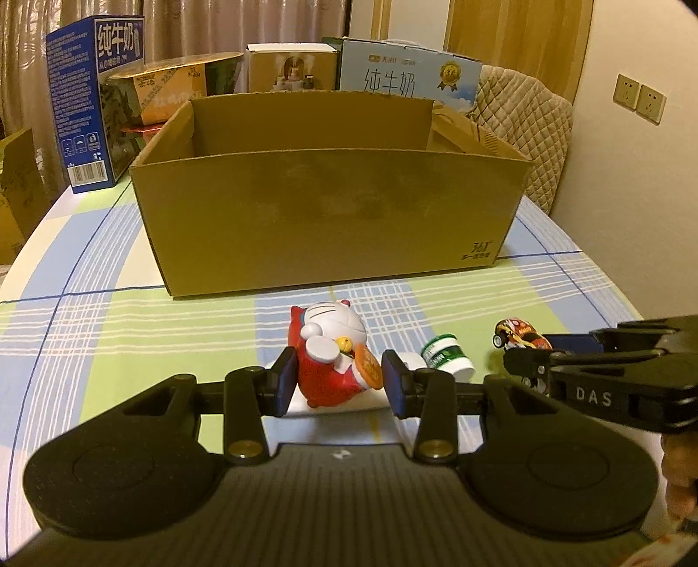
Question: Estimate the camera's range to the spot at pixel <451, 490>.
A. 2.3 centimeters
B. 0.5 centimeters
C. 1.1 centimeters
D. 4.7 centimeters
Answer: D.

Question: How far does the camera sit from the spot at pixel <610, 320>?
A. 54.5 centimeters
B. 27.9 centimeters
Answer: B.

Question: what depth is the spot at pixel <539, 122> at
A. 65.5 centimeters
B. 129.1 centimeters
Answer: A.

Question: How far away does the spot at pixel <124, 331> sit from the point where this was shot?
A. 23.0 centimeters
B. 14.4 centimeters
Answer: A.

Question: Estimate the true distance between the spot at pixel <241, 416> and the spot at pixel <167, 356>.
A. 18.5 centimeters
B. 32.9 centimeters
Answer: A.

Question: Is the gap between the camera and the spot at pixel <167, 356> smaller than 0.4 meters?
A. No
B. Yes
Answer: B.

